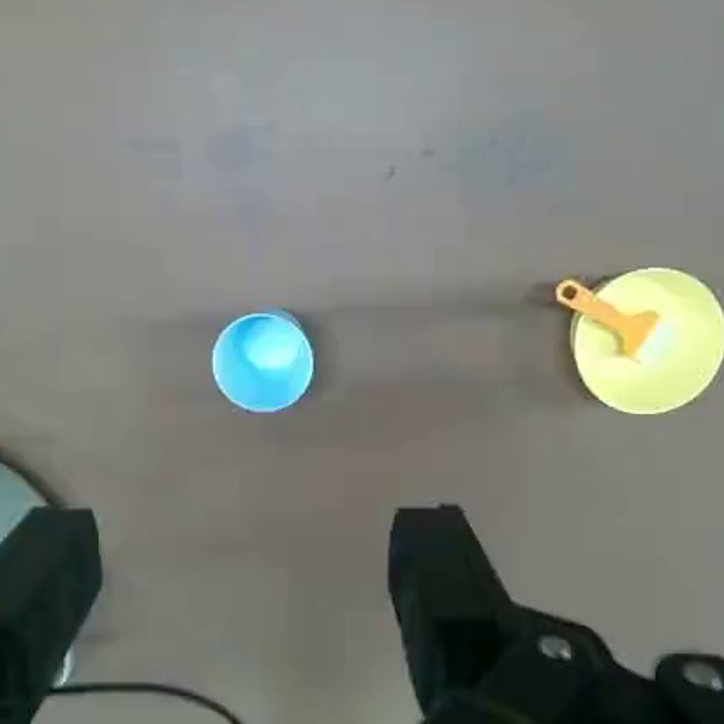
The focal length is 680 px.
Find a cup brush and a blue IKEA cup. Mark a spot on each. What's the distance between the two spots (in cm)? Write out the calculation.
Cup brush: at (603, 314), depth ≈ 54.6 cm
Blue IKEA cup: at (259, 360), depth ≈ 59.3 cm
Difference across the image ≈ 28.1 cm
Depth difference = 59.3 − 54.6 = 4.7 cm
Distance = √(difference across the image² + depth difference²) = √(28.1² + 4.7²) = 28.5 cm
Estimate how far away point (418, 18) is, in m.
0.548
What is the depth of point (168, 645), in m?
0.657
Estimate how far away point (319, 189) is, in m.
0.574
